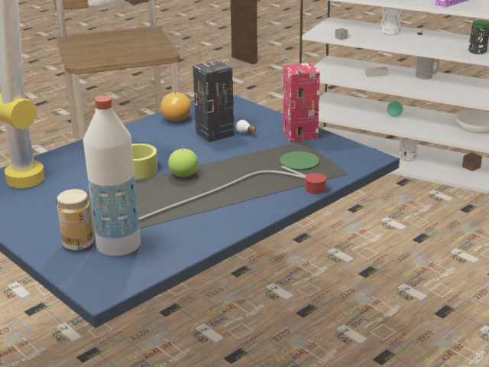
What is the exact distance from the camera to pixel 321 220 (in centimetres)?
280.0

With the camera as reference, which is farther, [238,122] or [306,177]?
[238,122]

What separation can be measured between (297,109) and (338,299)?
717 mm

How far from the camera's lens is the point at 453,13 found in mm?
2725

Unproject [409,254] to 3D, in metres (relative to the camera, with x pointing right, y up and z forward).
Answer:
(0.547, -0.235, 2.600)

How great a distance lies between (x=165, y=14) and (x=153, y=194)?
11.879ft

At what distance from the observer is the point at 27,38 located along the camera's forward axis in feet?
15.56

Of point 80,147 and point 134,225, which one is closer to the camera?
point 134,225

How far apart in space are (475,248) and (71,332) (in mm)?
1342

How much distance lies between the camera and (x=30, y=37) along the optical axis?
4754 millimetres

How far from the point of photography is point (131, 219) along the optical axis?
4.941ft

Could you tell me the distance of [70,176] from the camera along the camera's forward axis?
72.02 inches

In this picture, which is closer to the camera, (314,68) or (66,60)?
(314,68)

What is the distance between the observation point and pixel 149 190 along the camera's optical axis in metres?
1.76

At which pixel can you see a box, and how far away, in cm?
[301, 102], 193.0 cm

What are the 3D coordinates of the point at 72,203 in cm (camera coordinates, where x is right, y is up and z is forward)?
(-32.7, -3.9, 149.2)

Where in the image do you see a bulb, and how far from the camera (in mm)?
(244, 127), 2004 mm

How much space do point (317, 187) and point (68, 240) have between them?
21.74 inches

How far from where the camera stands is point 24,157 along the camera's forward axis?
1.76 metres
